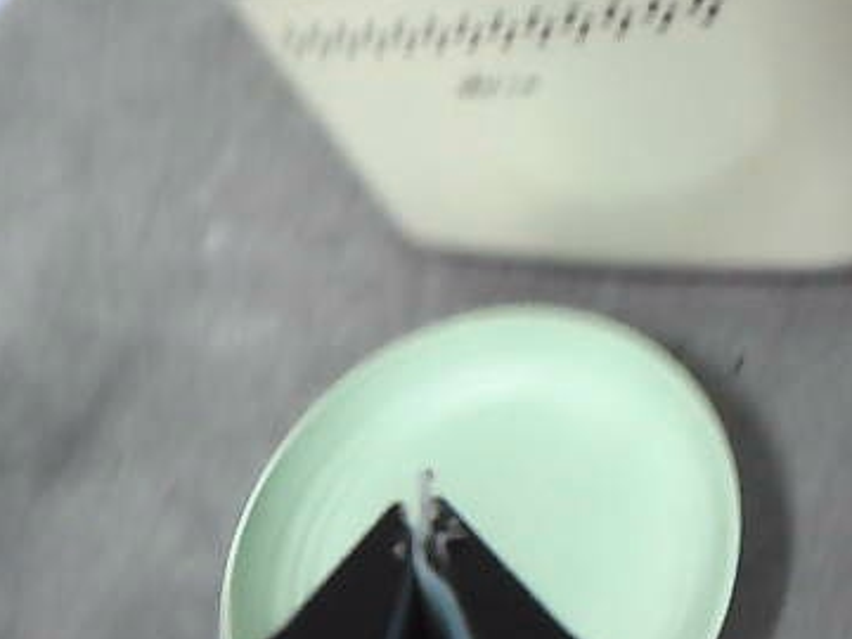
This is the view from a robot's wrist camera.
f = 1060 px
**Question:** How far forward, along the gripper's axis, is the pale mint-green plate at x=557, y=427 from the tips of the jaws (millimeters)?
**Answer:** 259 millimetres

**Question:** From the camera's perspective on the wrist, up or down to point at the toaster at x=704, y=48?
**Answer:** Up

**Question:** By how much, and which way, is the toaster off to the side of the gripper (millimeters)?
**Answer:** Right by 85 millimetres

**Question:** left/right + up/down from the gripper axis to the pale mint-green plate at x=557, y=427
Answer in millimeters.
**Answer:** Right by 54 millimetres, down by 117 millimetres

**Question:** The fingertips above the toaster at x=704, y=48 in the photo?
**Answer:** No

